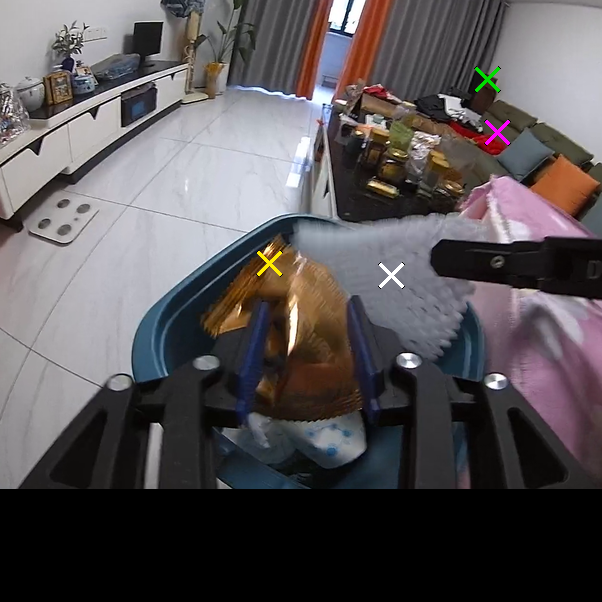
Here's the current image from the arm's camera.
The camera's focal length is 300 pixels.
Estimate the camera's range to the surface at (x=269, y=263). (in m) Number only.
0.13

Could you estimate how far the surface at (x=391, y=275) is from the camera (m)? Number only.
0.14

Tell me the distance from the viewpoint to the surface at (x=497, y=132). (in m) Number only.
2.16

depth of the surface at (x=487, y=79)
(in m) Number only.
2.53

